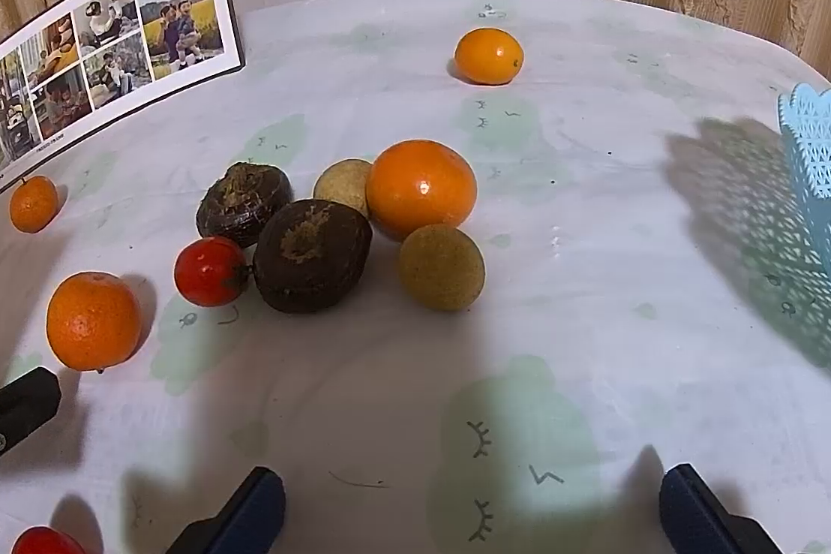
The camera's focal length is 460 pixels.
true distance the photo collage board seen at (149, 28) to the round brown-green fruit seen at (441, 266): 37.5 centimeters
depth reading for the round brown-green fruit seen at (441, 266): 13.6 centimeters
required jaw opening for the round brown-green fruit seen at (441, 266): 2.7 centimeters
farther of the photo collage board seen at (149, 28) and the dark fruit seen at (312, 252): the photo collage board
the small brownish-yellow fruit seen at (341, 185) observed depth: 15.6 centimeters
